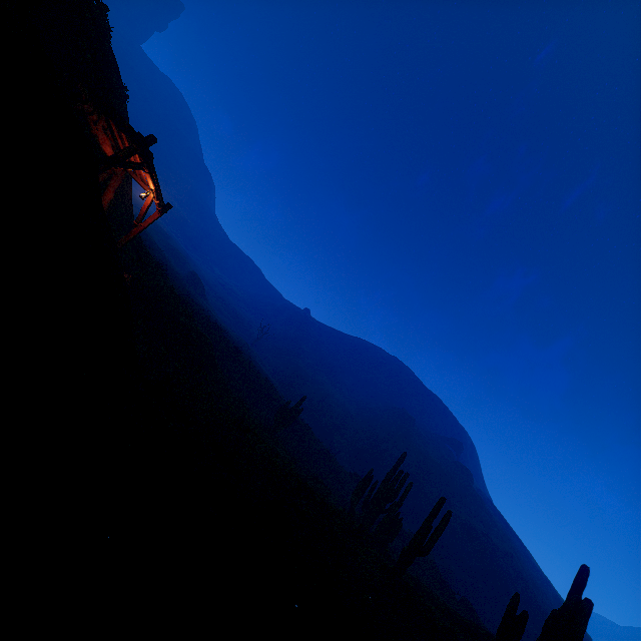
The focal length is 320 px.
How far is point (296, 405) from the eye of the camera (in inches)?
1049

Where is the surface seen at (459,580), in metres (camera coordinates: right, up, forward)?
(15.66, -29.35, 36.19)

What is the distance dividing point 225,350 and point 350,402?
48390 millimetres

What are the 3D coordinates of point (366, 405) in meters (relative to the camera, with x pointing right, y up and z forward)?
(10.65, -19.77, 74.88)

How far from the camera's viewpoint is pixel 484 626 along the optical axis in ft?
76.2

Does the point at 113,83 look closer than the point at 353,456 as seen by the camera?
Yes

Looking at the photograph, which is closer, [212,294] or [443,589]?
[443,589]

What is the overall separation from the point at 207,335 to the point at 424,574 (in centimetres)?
2674

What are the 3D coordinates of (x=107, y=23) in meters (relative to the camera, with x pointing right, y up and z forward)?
(-9.48, 13.23, 14.28)

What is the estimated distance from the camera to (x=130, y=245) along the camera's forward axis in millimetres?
17719

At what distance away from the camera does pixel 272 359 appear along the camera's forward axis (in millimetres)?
68938

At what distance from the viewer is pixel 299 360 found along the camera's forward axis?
74.9 m

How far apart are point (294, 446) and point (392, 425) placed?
125 feet

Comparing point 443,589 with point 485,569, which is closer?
point 443,589

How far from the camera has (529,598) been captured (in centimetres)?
4088

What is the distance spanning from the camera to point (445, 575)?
113 feet

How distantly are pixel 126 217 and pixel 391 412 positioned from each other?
6585cm

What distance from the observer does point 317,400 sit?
61.3 meters

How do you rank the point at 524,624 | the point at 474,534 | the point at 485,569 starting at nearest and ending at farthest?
1. the point at 524,624
2. the point at 485,569
3. the point at 474,534

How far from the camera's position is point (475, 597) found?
35906 millimetres

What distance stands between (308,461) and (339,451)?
1984cm

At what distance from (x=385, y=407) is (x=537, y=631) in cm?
4328

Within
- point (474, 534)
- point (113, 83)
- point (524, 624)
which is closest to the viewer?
point (524, 624)
